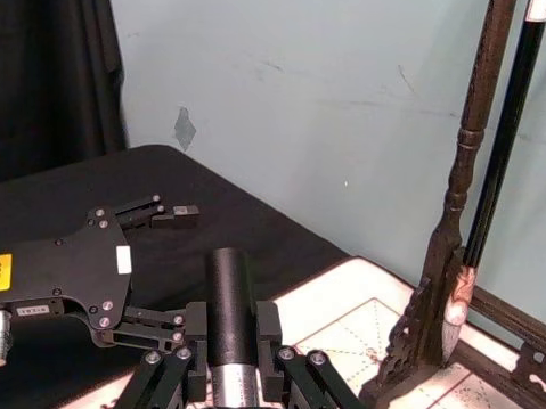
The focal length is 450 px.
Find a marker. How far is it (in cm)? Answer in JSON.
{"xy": [231, 294], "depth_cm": 15.9}
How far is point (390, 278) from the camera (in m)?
0.446
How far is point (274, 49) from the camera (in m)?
0.529
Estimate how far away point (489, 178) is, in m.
0.247
